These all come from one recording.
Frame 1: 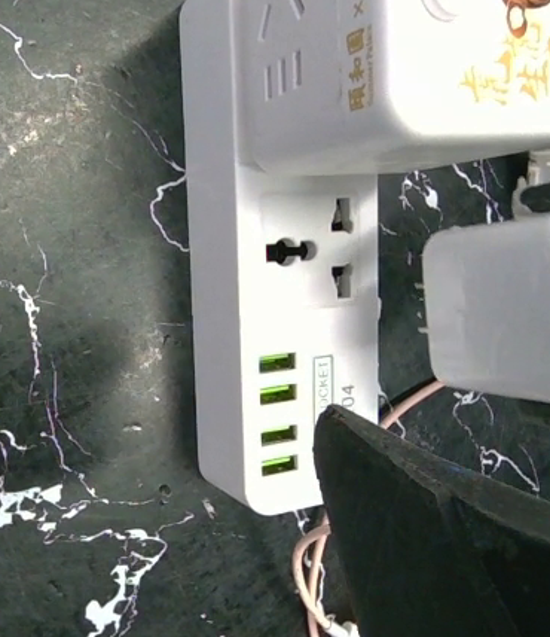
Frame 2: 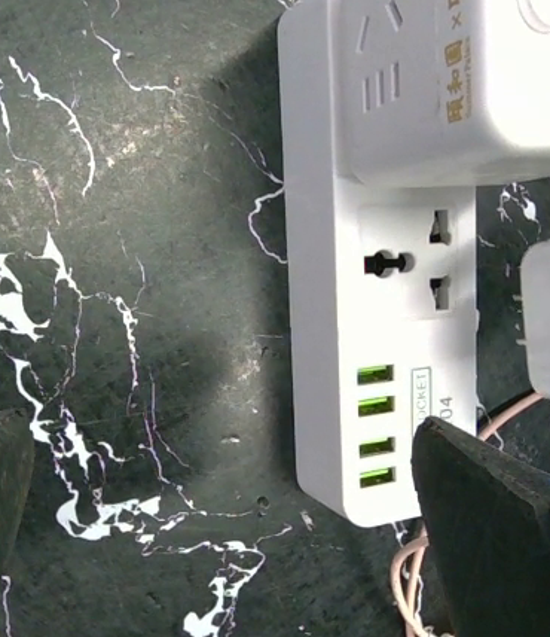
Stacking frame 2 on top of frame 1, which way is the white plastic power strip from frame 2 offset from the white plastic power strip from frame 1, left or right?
right

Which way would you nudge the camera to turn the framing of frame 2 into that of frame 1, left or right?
right

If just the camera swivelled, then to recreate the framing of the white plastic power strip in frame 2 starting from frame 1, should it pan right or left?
left

